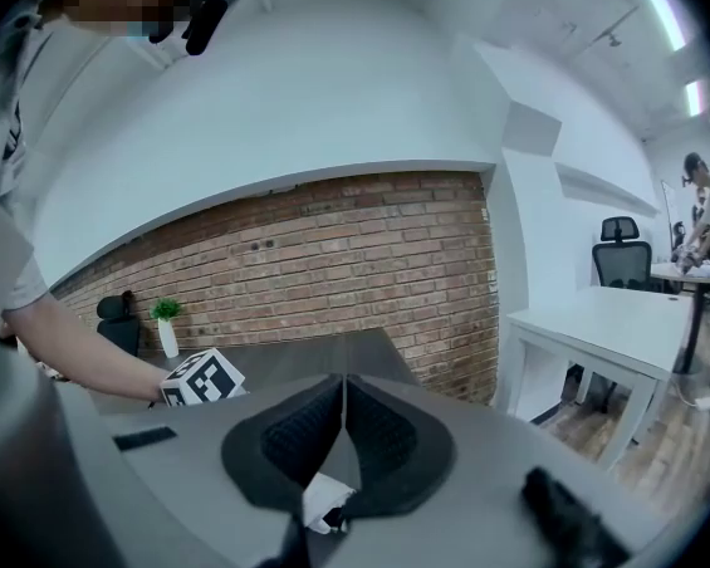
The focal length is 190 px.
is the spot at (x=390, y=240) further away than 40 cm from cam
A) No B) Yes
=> B
